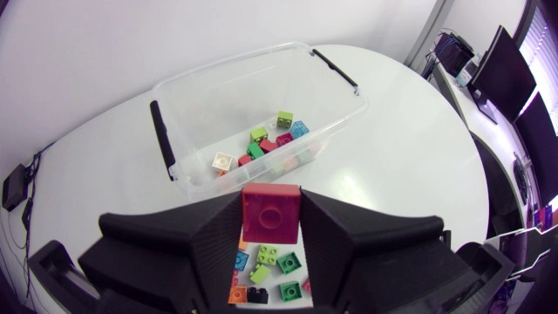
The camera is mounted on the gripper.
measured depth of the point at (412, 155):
44.1 centimeters
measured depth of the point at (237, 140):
41.2 centimeters
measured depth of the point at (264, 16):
49.3 centimeters
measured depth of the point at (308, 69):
34.2 centimeters
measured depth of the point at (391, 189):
38.3 centimeters
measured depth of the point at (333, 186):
38.0 centimeters
